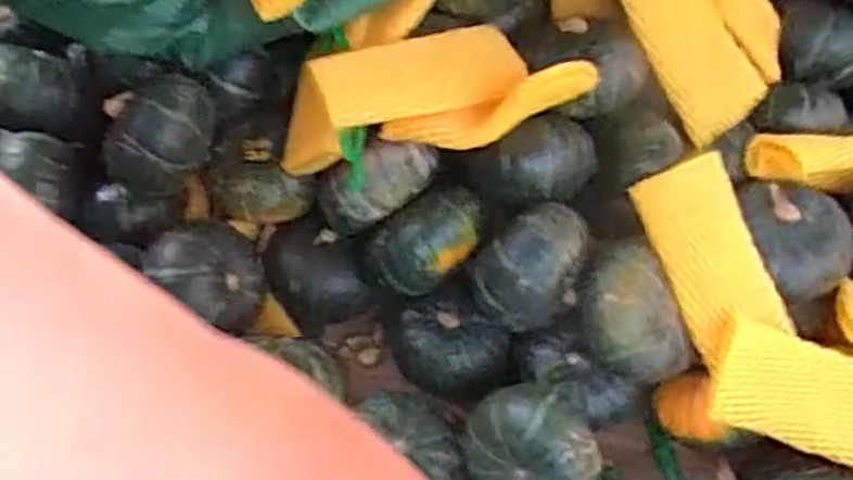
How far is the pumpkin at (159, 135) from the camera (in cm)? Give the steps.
Opposite edges: (161, 74), (160, 196)
True size: about 9.1 cm
Size in the image = sqrt((161 - 160)^2 + (196 - 74)^2) = 122 px
Focal length: about 750 px
Distance = focal length * true size / size in the image = 750 * 9.1 / 122 = 55.9 cm
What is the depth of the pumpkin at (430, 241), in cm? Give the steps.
Opposite edges: (373, 280), (481, 203)
True size: about 9.8 cm
Size in the image = sqrt((481 - 373)^2 + (280 - 203)^2) = 133 px
Distance = focal length * true size / size in the image = 750 * 9.8 / 133 = 55.3 cm
